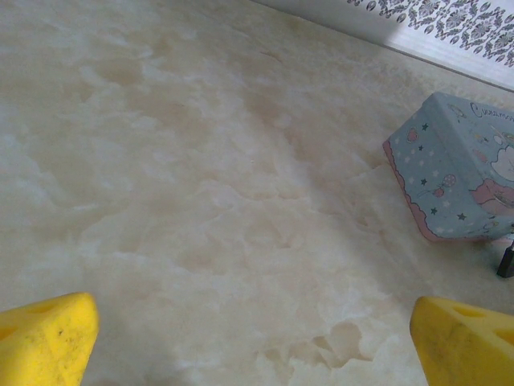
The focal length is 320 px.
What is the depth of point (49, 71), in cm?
24.4
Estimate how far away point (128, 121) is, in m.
0.246
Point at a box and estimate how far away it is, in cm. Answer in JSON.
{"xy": [450, 156], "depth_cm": 27.9}
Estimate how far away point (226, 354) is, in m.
0.184
